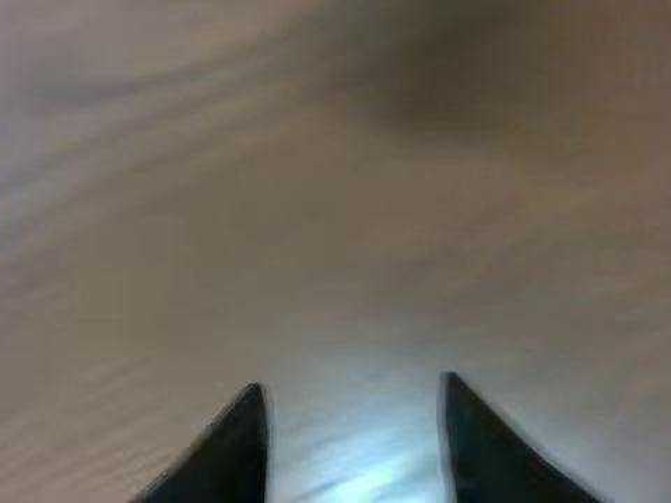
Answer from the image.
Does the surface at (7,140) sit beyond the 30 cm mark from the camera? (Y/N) N.
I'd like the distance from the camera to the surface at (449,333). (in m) About 0.178 m.
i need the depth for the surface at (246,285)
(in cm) The depth is 19.7 cm.
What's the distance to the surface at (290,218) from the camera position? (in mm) Around 189 mm.
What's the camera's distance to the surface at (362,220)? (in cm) That's 18.1 cm.
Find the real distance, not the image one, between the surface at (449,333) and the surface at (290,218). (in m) Looks like 0.079 m.
